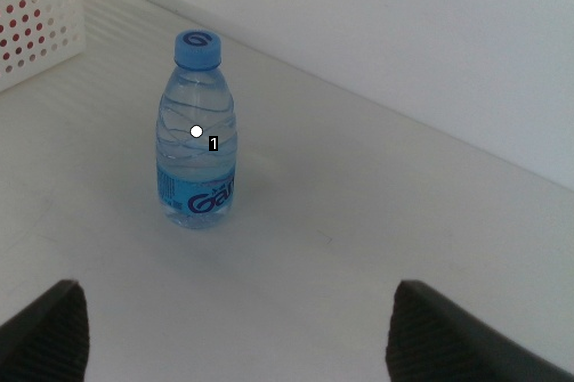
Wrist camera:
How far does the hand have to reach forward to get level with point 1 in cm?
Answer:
25.7cm
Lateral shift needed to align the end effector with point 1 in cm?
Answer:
left by 2.1cm
